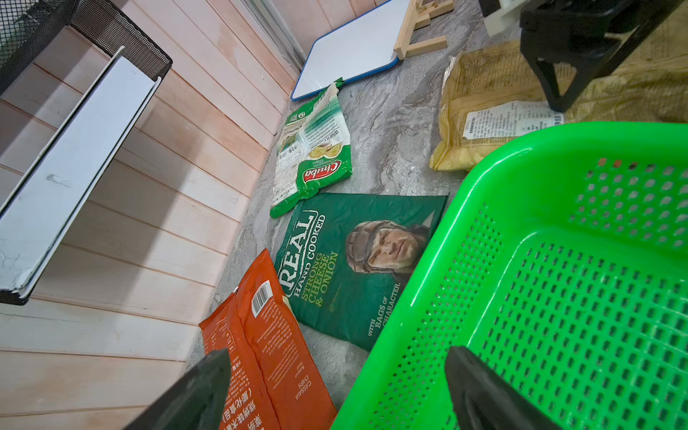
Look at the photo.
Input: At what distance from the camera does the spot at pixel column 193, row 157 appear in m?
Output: 0.490 metres
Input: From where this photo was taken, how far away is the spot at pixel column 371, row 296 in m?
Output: 0.282 metres
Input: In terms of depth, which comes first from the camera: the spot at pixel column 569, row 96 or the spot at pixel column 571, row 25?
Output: the spot at pixel column 571, row 25
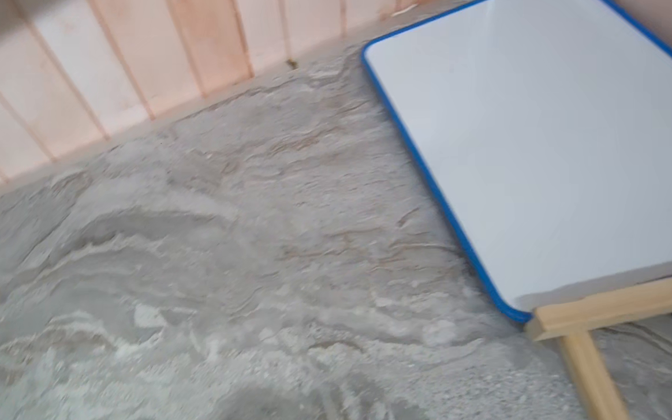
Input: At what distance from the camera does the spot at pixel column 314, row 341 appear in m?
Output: 0.294 metres
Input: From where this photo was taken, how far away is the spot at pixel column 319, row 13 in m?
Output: 0.458 metres
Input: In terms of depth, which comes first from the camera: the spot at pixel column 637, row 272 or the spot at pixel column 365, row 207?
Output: the spot at pixel column 637, row 272
